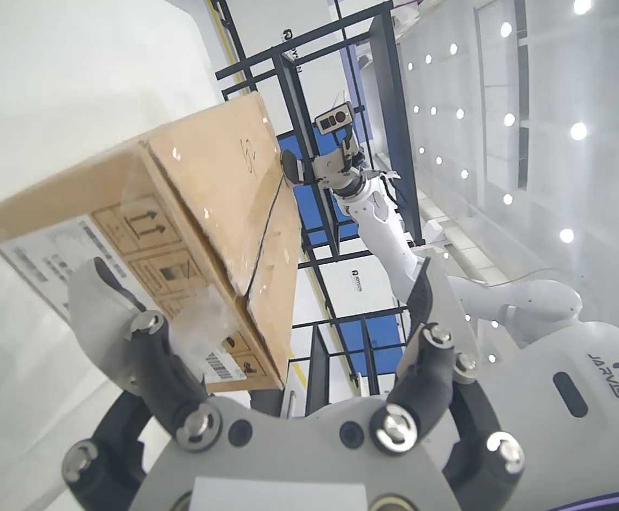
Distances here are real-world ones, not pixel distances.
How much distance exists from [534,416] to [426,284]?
0.45m

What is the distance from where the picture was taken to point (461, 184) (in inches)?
226.15

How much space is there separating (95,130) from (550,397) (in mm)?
697

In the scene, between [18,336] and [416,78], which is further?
[416,78]

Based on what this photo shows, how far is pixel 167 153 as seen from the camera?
0.459ft

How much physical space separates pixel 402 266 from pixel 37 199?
63.0 centimetres

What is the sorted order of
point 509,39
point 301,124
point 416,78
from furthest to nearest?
point 416,78 → point 509,39 → point 301,124

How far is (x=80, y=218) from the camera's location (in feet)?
0.49

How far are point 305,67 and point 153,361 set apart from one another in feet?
10.38

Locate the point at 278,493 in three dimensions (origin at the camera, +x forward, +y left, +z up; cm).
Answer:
(4.7, 0.6, -4.4)

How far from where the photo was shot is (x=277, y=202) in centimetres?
34.2

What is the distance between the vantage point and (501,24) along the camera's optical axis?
3.67m

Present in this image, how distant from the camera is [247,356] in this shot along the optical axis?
0.22m

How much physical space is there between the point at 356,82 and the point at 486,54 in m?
3.32

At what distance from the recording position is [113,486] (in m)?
0.06

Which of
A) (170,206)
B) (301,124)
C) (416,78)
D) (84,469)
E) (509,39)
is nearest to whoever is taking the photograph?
(84,469)

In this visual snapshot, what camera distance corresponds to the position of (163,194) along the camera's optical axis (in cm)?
14.0

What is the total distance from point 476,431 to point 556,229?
5.94 metres

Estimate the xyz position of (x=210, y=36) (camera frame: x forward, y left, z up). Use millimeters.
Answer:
(2079, 850, 1886)

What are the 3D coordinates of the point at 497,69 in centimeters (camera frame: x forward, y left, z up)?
(408.0, -308.5, 302.9)

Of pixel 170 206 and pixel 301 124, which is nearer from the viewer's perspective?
pixel 170 206

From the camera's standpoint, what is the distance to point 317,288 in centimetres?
370.0
